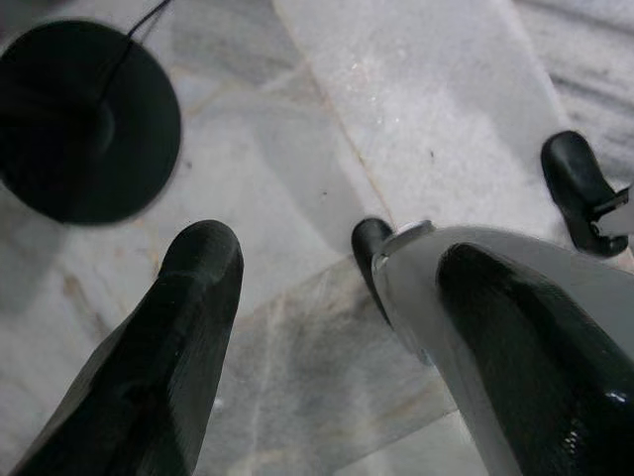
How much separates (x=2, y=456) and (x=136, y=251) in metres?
0.442

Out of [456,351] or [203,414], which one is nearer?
[203,414]

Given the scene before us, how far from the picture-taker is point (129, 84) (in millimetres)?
572

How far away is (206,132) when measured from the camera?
59.8 centimetres

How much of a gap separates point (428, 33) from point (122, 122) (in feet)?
1.496

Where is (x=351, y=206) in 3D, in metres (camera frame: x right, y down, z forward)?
(0.044, -0.047, 0.606)

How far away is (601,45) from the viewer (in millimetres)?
561

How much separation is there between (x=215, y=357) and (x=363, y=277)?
0.545 meters

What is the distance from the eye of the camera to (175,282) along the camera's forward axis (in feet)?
0.236

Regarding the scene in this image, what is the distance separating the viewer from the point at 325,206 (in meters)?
0.607

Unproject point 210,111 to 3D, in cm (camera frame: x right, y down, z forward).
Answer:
(-16.4, -18.7, 59.4)

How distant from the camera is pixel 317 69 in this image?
58.0cm

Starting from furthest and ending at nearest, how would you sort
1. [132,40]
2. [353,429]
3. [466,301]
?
1. [353,429]
2. [132,40]
3. [466,301]

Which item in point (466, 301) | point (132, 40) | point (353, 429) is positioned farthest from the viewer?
point (353, 429)

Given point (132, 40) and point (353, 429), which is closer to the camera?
point (132, 40)

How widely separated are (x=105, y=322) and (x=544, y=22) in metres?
0.795

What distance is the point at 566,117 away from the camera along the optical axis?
57.6cm

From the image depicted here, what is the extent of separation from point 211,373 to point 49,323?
71.6 centimetres

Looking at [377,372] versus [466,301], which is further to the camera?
[377,372]

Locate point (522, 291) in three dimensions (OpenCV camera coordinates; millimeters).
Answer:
(36, 9, 72)

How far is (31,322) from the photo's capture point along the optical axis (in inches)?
25.56

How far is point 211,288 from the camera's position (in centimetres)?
7.5

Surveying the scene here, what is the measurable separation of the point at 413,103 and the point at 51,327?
66.9 centimetres
